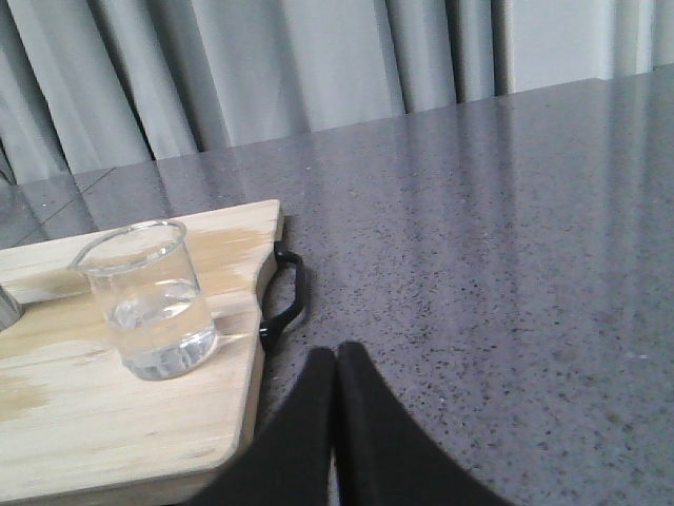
**Question:** How much do the fingers need to go left or right to get in line with the black handle located at [285, 296] in cm? Digits only. Use signs: + is left.
**Answer:** +3.2

**Question:** With 8 cm more along my pointing direction, would I still be short of the black handle located at [285, 296]? Answer yes or no.
**Answer:** yes

